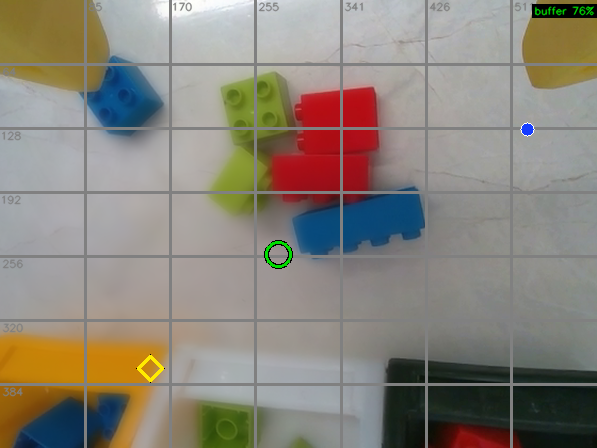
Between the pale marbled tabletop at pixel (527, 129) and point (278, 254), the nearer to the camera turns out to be the pale marbled tabletop at pixel (527, 129).
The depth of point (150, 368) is 232 mm.
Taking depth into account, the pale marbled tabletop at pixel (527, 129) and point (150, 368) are 236 mm apart.
